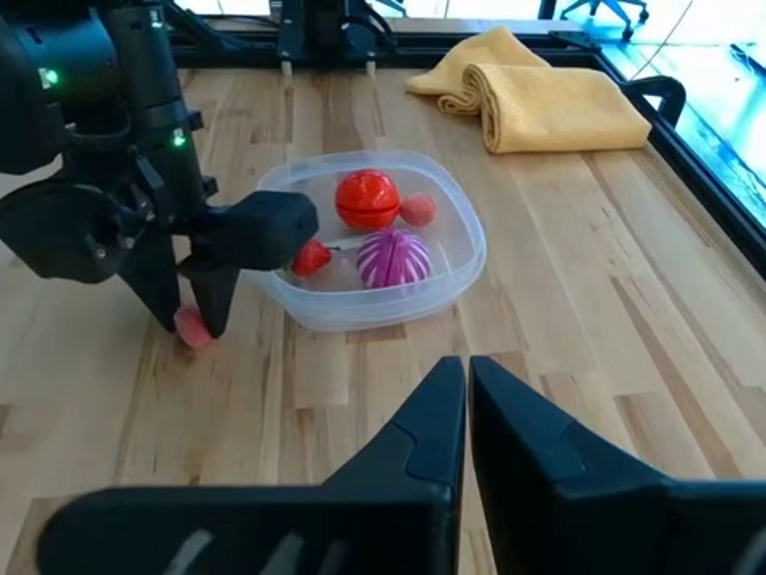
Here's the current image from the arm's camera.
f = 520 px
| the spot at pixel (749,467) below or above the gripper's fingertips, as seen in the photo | below |
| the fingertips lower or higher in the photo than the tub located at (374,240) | lower |
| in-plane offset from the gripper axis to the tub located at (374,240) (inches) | 1.8 left, then 1.8 down |
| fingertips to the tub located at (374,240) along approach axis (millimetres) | 286 |
